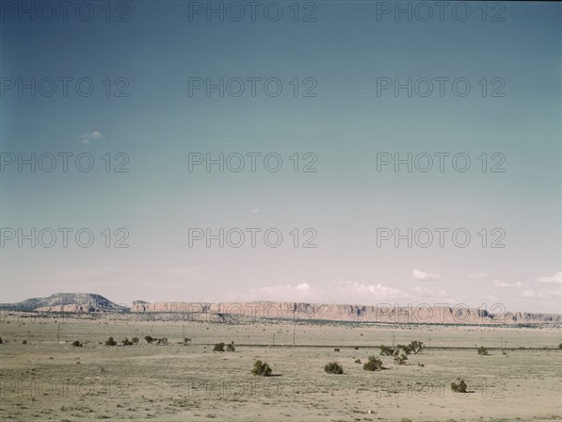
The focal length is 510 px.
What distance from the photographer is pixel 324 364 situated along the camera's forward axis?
4824cm

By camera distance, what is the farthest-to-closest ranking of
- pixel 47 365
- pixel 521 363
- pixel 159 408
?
pixel 521 363, pixel 47 365, pixel 159 408

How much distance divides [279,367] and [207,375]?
788 centimetres

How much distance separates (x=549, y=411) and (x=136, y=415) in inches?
828

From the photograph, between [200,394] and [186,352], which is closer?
[200,394]

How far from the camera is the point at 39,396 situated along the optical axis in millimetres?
28825

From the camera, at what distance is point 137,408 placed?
84.6 feet

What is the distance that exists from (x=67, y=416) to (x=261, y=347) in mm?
46168

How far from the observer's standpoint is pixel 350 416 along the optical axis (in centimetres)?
2461

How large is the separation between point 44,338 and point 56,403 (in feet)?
173

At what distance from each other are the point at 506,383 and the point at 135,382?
26262mm

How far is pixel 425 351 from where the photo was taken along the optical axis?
217ft

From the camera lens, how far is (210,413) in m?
25.1

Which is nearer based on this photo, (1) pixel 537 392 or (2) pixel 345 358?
(1) pixel 537 392

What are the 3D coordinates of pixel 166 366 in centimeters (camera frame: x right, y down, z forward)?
(-967, 1315, 4326)

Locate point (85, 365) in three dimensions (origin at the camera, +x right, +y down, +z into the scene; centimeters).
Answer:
(-1666, 1312, 4370)

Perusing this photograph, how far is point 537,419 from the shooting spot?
2463 centimetres

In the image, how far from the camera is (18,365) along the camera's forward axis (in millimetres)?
42472

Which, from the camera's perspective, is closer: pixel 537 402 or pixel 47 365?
pixel 537 402

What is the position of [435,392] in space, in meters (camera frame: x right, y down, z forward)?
(9.84, 11.57, 32.75)

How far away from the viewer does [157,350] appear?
2318 inches

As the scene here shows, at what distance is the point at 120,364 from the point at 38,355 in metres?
11.1

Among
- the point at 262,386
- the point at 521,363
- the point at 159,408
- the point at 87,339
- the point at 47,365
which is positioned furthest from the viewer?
the point at 87,339
